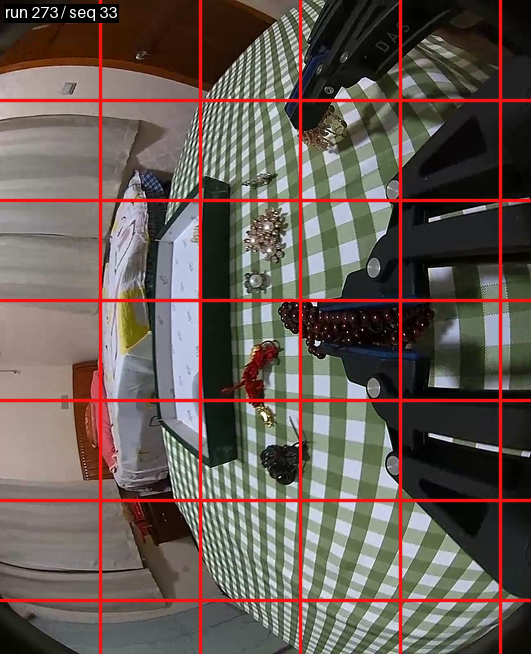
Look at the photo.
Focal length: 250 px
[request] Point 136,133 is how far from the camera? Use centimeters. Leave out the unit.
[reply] 103.9
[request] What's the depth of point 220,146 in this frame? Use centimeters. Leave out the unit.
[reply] 30.6
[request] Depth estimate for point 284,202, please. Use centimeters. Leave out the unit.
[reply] 19.5
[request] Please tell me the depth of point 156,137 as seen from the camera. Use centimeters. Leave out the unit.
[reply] 117.3
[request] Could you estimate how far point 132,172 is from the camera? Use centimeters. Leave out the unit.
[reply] 127.8
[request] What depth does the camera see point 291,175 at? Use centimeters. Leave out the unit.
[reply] 18.9
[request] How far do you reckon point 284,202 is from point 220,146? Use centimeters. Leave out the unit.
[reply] 21.7
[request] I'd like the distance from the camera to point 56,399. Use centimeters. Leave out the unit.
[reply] 193.7
